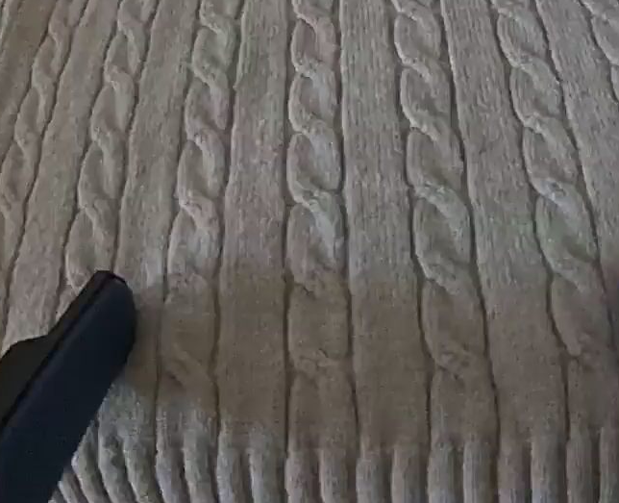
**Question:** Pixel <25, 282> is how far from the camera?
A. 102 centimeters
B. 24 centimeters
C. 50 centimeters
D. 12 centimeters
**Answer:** D.

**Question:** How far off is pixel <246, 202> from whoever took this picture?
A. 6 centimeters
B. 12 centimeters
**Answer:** B.

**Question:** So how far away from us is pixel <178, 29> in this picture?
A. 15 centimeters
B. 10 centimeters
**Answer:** A.

